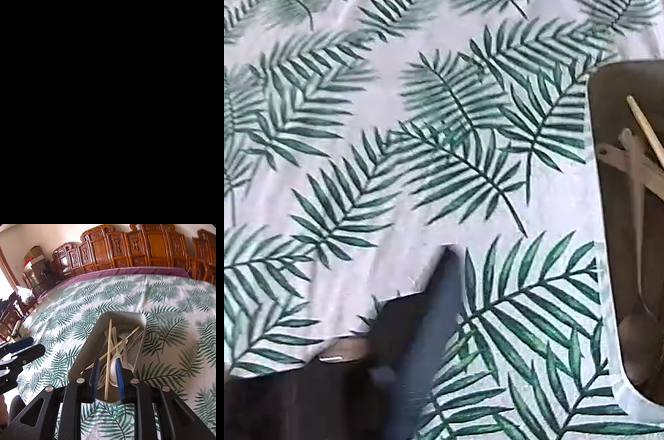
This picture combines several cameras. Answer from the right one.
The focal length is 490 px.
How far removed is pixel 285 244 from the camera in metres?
0.32

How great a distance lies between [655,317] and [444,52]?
26.6 centimetres

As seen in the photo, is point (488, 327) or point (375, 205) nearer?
point (488, 327)

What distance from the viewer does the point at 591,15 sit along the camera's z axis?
1.257 feet

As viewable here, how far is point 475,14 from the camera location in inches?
15.99

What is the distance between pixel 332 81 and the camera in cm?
38.9

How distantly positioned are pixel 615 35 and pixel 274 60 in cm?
31.1

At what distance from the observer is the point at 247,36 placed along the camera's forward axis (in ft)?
1.49

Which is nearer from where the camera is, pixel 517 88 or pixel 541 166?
pixel 541 166

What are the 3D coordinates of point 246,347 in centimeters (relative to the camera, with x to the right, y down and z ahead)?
(-12.7, 8.2, 28.4)

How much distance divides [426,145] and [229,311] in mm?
179

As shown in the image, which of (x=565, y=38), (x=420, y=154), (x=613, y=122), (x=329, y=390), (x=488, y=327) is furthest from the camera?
(x=565, y=38)

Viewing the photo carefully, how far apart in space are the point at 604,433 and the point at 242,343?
0.21 m

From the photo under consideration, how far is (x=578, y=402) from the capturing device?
23.4 centimetres

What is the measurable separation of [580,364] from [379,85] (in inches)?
10.13

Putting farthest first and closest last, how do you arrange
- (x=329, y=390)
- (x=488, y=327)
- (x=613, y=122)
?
1. (x=613, y=122)
2. (x=488, y=327)
3. (x=329, y=390)

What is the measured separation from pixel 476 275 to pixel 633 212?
10.2cm

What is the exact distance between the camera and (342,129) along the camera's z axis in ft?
1.18

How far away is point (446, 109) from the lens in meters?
0.35

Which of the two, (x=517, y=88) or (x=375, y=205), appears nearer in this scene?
(x=375, y=205)

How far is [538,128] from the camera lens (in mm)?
328

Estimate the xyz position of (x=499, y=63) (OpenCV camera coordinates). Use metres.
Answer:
(0.042, -0.122, 0.368)

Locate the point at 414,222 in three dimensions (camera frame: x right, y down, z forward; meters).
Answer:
(-0.019, 0.002, 0.308)
